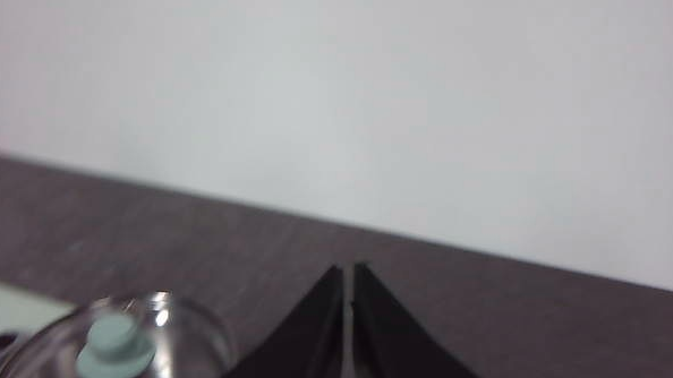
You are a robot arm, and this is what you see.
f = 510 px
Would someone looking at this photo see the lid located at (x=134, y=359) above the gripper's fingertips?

no

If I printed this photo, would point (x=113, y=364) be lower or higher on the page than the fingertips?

lower

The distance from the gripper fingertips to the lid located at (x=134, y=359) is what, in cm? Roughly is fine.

~28 centimetres

